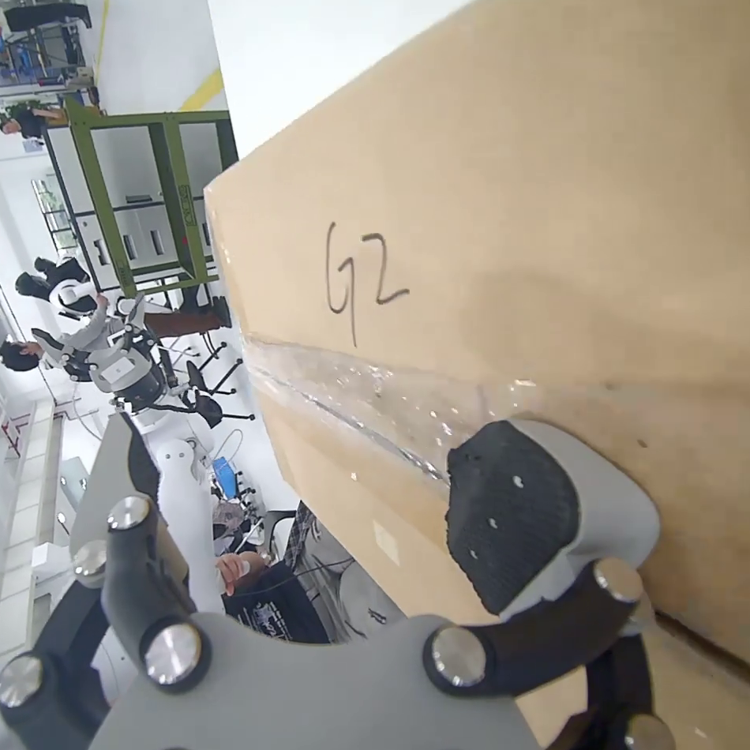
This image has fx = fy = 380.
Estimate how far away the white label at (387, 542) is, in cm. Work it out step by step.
Real size ≈ 2.0 cm
Opposite edges: (372, 525), (399, 556)
Size in pixels = √((399 - 372)² + (556 - 525)²) = 41 px
Distance from the camera = focal length × real size / size in pixels = 380 × 2.0 / 41 = 18.5 cm
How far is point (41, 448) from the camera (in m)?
5.825
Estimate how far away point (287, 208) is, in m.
0.151
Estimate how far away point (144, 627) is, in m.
0.063
